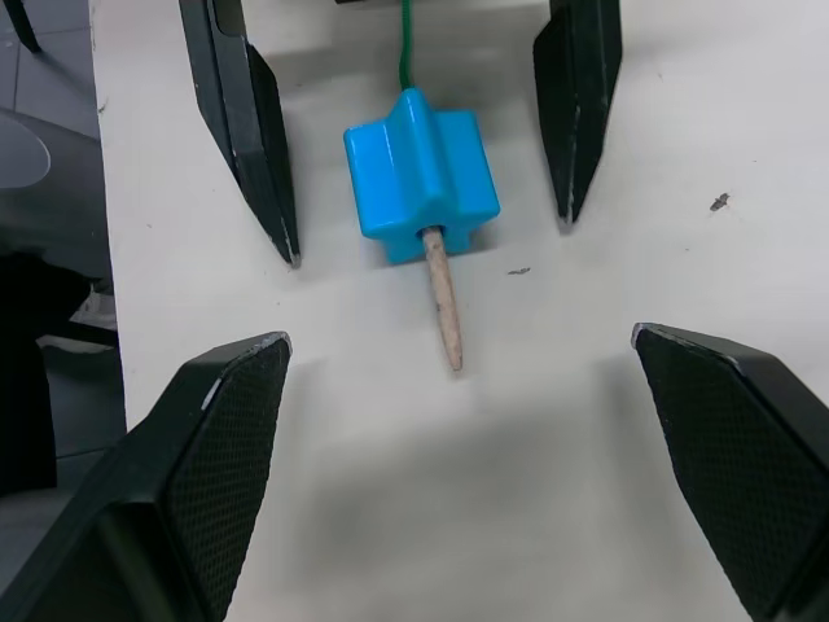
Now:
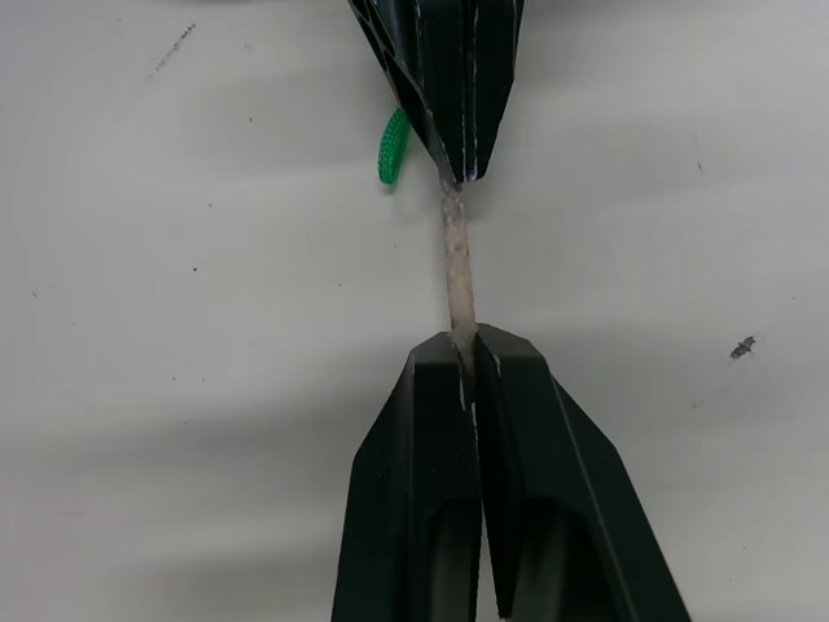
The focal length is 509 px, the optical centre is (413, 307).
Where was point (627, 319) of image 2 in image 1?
[620, 191]
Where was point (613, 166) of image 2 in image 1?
hidden
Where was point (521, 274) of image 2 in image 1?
[528, 165]
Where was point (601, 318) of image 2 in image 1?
[599, 191]
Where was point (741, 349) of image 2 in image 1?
[718, 203]
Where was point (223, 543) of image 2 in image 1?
[318, 389]
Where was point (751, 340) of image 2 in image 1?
[726, 195]
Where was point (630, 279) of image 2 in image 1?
[617, 162]
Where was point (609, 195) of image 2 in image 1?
hidden
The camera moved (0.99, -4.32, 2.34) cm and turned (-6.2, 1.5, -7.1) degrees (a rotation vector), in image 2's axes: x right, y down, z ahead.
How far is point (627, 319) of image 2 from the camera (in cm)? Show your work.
In image 1: (620, 191)
Lens distortion: small
Corrected for the turn = (620, 191) rotated by (6.2, -1.5, 7.1) degrees = (627, 160)
Shift in y = 160 - 319 = -159 px
Pixels from centre = 160 - 307 = -147 px
Depth = (focal length * move down - pixels from centre * move ahead) / shift = (509 * (-4.32) - (-147) * 2.34) / (-159) = (-2198.88 - (-343.98)) / (-159) = -1854.9 / (-159) = 11.7 cm
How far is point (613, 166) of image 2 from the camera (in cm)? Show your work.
In image 1: hidden, so can't triangulate
Depth ~ 12.4 cm
